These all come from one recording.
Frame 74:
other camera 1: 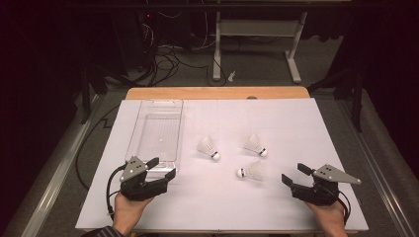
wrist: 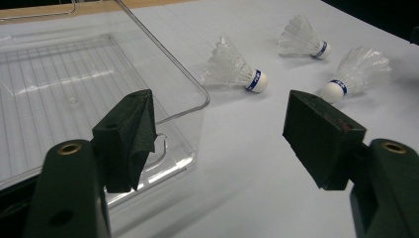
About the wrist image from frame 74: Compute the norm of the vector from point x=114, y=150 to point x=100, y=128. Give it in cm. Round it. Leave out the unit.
1

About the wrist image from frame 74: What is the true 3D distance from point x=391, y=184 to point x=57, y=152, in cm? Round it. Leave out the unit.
10

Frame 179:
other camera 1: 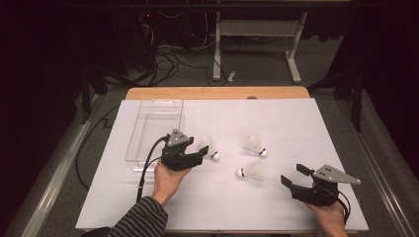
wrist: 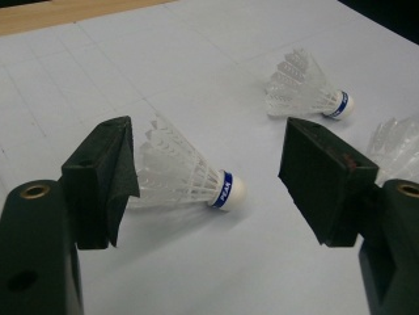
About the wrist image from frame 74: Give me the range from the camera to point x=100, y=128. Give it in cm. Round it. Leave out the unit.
8

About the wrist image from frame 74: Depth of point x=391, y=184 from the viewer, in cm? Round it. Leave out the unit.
6

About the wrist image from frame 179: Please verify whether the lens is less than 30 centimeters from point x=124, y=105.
No

